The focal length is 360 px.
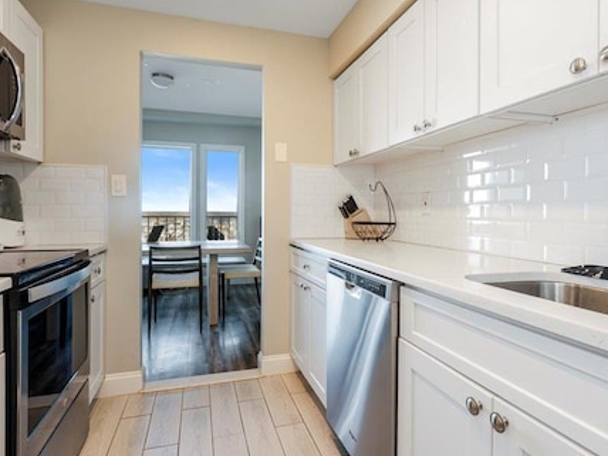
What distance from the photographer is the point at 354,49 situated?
2260 mm

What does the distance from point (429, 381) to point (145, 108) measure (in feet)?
17.2

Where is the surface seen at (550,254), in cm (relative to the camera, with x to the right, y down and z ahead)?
(95, 10, 140)

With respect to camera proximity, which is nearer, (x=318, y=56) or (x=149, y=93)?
(x=318, y=56)

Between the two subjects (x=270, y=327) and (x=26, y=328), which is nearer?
(x=26, y=328)

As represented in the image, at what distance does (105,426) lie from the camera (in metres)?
1.93

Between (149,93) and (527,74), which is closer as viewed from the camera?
(527,74)

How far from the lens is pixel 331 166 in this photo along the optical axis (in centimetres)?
271

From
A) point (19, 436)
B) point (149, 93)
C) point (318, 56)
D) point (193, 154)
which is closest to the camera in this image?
point (19, 436)

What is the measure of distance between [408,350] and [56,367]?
4.27ft

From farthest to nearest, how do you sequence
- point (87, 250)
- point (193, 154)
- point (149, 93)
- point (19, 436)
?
point (193, 154)
point (149, 93)
point (87, 250)
point (19, 436)

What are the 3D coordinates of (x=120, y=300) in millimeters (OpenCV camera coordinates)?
(-1157, 450, 2282)

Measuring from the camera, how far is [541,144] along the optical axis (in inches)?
56.2

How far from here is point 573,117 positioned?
4.30 feet

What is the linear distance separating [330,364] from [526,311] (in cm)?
117

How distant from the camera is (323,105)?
2684 millimetres

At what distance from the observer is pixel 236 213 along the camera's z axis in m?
6.01

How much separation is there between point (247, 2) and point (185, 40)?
19.7 inches

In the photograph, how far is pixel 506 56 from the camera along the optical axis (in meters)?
1.21

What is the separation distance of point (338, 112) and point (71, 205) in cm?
187

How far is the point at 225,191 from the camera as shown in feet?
19.6

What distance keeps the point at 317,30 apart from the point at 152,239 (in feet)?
12.9

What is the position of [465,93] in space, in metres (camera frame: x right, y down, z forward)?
(0.63, -0.53, 1.39)
